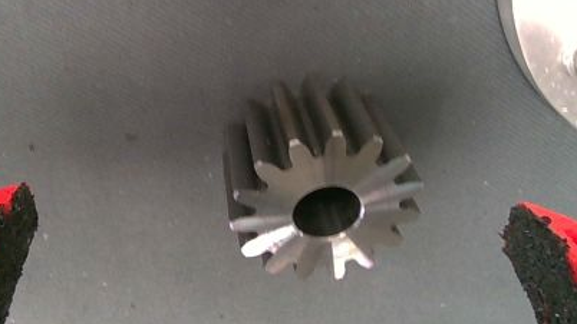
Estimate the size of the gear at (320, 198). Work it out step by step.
Real span ≈ 4.5 cm
Edge pixels: (260, 103), (365, 267)
Span in the image = √((365 - 260)² + (267 - 103)²) = 195 px
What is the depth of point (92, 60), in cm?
12.6
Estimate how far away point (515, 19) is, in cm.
12.0
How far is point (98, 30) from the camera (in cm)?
12.3
